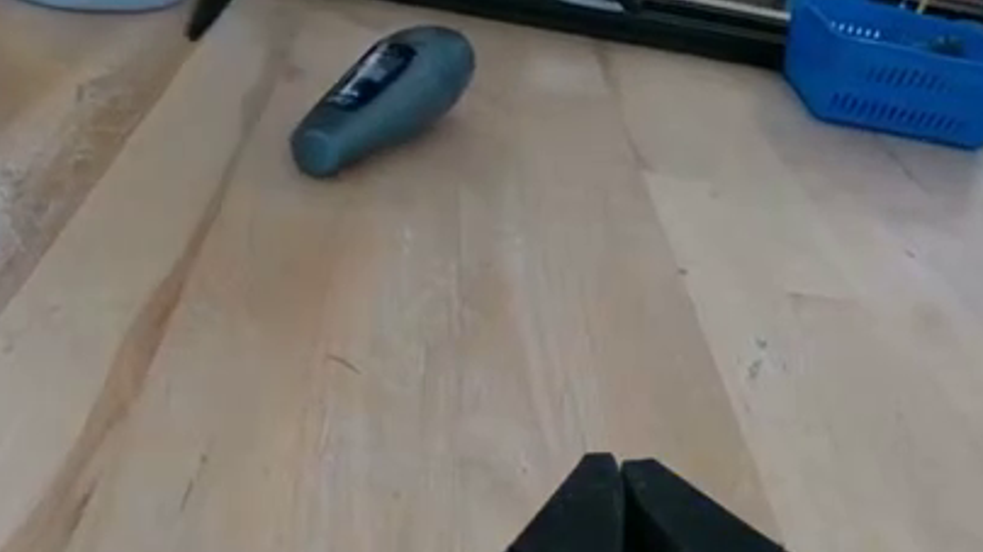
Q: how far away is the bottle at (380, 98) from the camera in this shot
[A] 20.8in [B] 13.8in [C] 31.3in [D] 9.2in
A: [B] 13.8in
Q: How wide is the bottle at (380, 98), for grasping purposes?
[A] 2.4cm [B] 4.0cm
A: [B] 4.0cm
